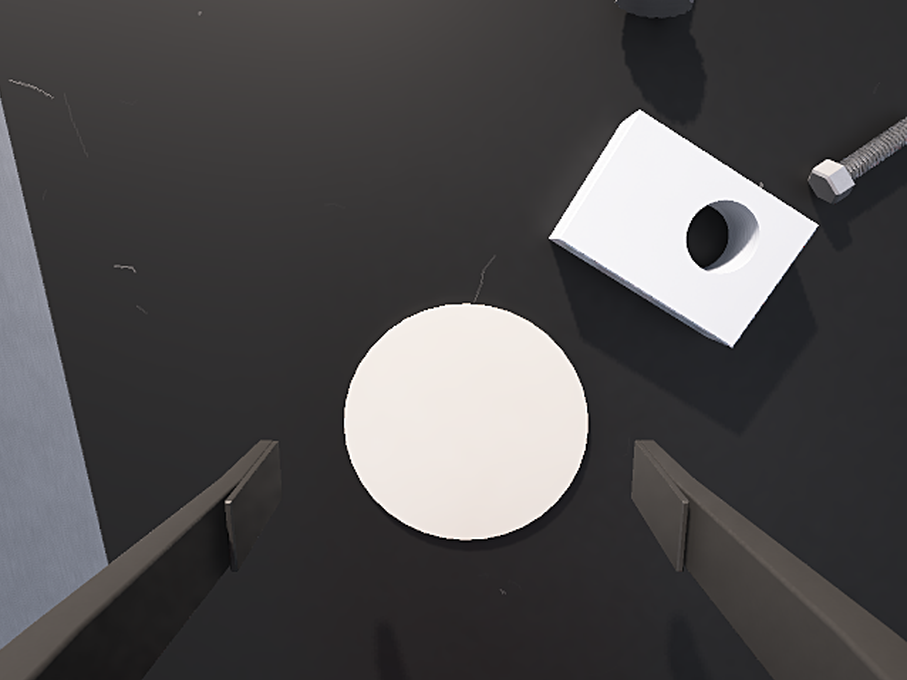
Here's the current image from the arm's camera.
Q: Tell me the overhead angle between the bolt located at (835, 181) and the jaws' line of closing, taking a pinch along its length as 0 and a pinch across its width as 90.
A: 35°
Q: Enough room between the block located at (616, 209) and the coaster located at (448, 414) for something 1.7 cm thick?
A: yep
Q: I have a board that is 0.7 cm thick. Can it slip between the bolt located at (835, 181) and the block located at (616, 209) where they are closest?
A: yep
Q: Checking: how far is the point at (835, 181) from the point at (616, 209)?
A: 7.5 cm
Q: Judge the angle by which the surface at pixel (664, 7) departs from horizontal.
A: 90°
